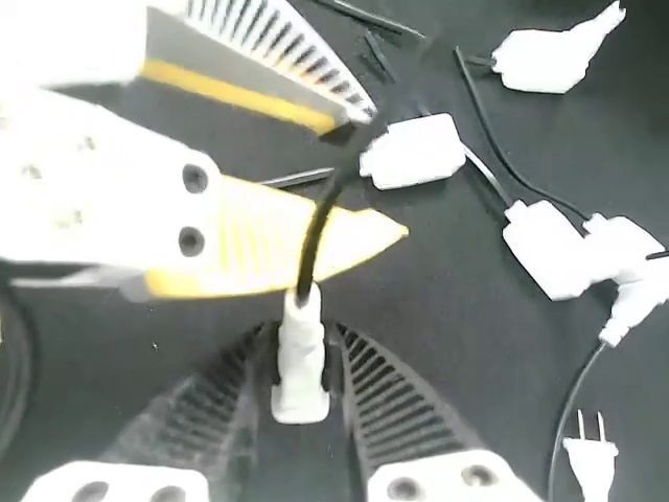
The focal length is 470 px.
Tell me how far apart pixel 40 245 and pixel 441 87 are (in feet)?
0.82

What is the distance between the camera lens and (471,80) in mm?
279

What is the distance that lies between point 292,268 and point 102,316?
0.454 feet

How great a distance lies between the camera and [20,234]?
0.06m

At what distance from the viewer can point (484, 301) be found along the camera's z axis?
10.03 inches

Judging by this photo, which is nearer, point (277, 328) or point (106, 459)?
point (106, 459)

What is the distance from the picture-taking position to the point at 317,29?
10.29 inches

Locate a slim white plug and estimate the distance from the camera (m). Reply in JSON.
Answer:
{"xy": [299, 382], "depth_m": 0.122}

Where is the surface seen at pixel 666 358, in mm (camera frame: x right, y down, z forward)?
(197, 66, 276)

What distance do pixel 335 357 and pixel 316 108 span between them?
65mm

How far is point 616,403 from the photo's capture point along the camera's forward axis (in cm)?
26.3

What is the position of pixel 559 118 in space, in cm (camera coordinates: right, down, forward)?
(14.0, -7.6, 29.0)

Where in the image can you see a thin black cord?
(318,225)

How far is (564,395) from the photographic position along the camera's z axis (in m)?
0.26

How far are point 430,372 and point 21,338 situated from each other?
0.611 ft

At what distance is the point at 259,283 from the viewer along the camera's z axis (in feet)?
0.33

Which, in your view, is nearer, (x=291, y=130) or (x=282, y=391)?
(x=282, y=391)

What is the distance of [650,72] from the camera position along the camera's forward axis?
12.42 inches

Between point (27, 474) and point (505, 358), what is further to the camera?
point (505, 358)
